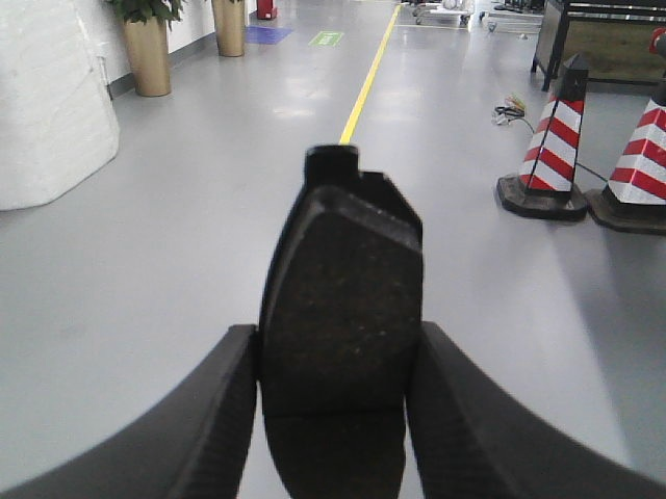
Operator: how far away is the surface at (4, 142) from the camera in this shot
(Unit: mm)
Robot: 2077 mm
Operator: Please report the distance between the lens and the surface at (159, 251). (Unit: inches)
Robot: 77.0 in
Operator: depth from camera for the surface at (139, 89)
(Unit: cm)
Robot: 356.6 cm
